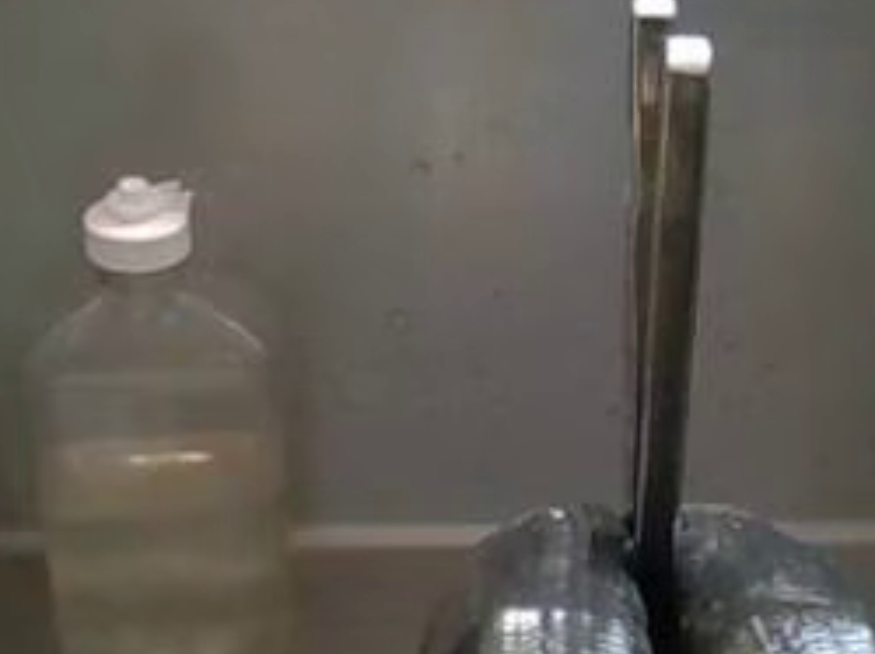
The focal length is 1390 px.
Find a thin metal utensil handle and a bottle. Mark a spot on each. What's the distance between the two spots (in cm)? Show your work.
Thin metal utensil handle: at (680, 169), depth ≈ 7.6 cm
Bottle: at (152, 386), depth ≈ 41.3 cm
Offset across the image ≈ 12.4 cm
Depth offset = 41.3 − 7.6 = 33.7 cm
Total distance = √(offset across the image² + depth offset²) = √(12.4² + 33.7²) = 35.9 cm
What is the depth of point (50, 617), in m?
0.49
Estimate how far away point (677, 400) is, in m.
0.08
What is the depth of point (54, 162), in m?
0.44
